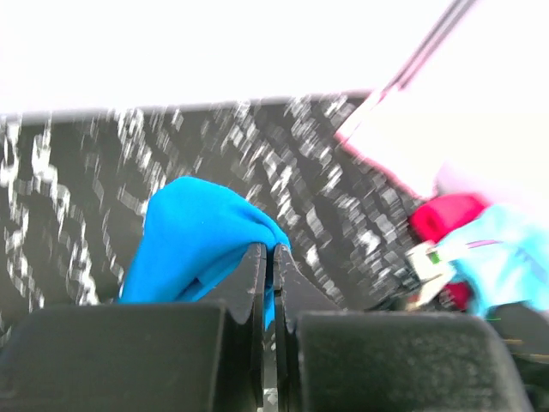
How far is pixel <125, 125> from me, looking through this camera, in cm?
About 55.2 centimetres
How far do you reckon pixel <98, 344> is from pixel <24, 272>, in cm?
About 47.1 centimetres
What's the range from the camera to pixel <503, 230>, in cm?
About 59.7 centimetres
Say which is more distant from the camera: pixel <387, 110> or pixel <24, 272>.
Pixel <387, 110>
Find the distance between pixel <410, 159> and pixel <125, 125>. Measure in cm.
About 56.5 centimetres
